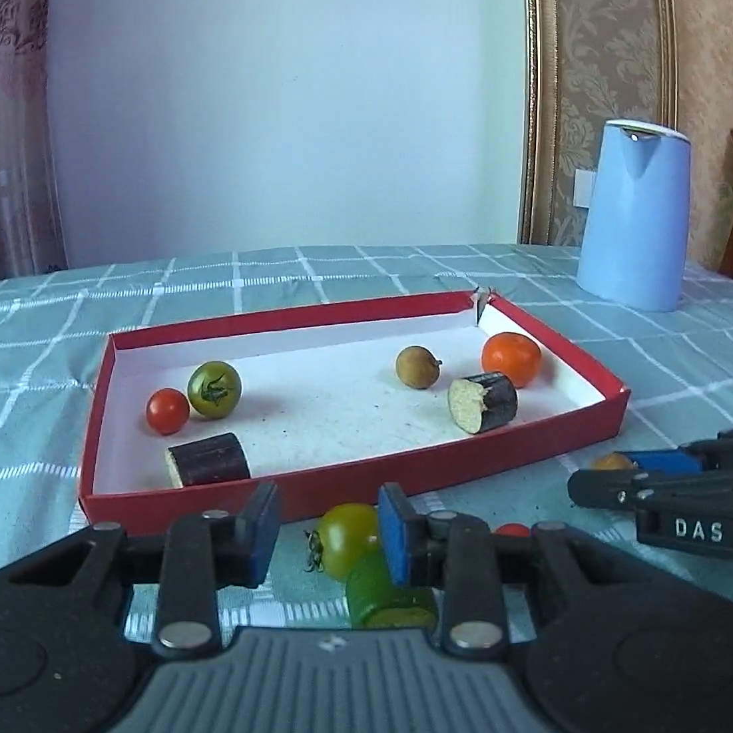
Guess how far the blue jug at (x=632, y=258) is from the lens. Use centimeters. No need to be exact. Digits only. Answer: 52
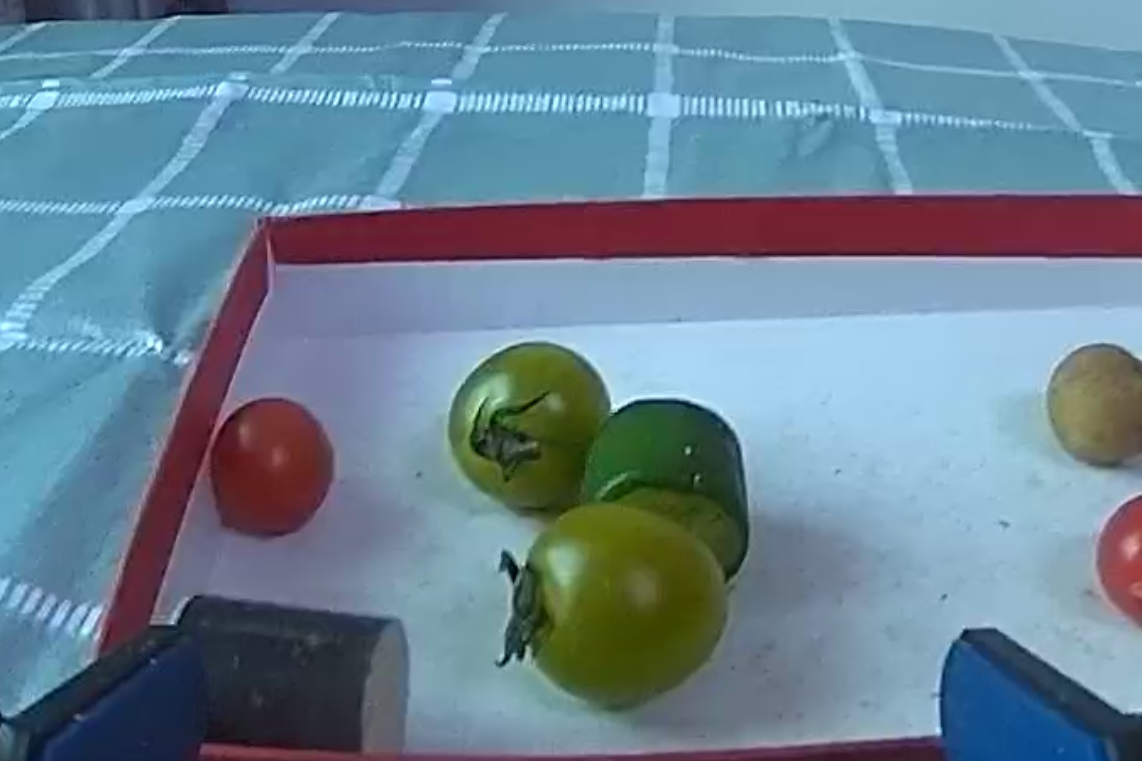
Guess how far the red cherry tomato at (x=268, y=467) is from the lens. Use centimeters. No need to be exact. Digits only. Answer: 25
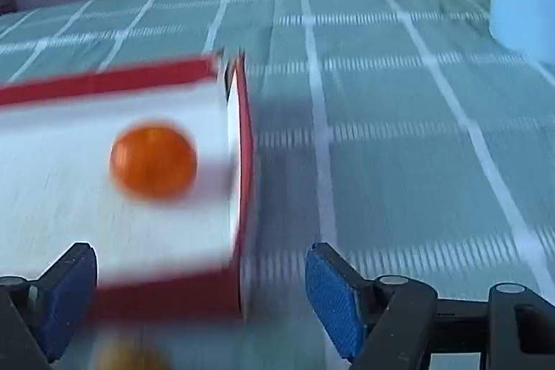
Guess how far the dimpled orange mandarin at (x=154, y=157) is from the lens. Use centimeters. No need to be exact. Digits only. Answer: 26
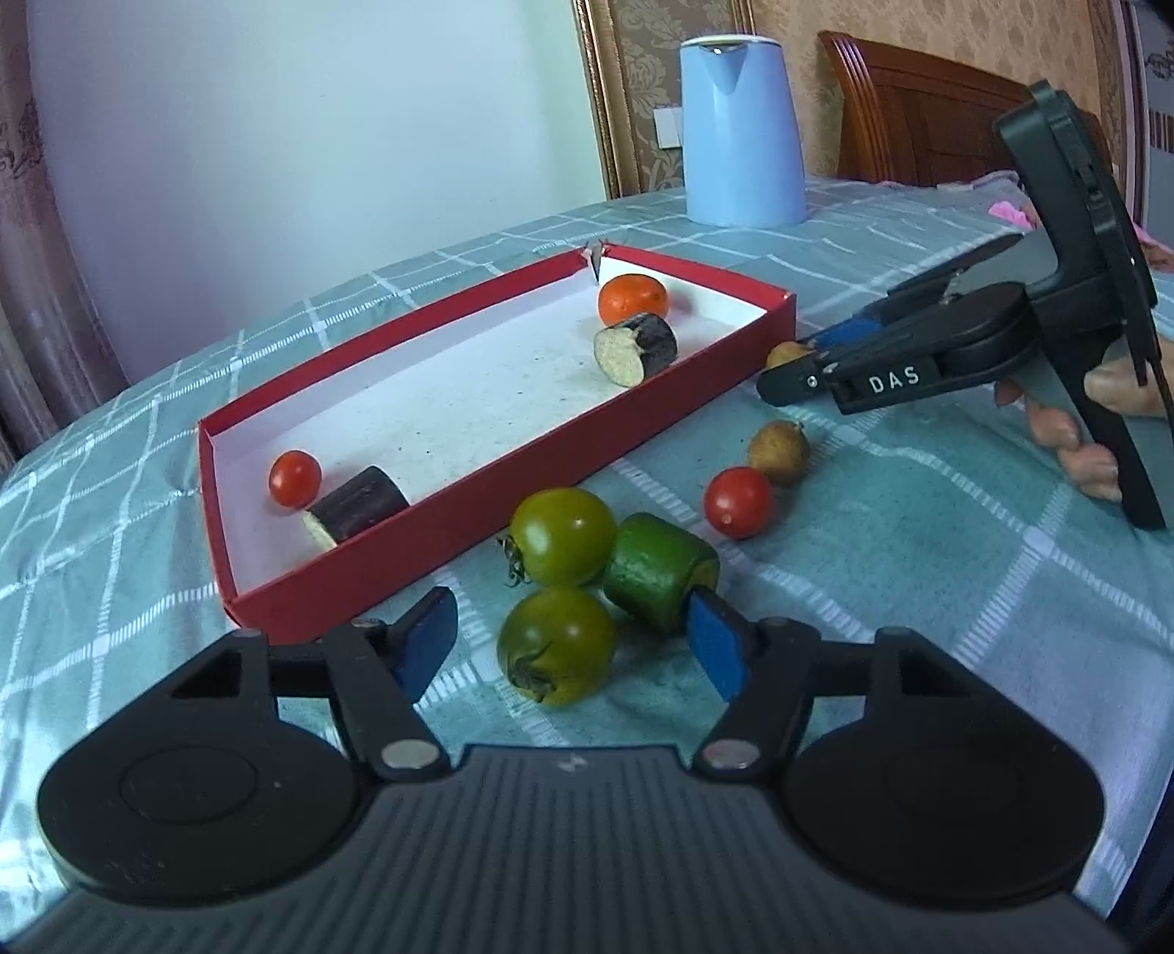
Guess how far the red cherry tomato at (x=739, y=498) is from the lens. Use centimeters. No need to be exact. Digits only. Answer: 19
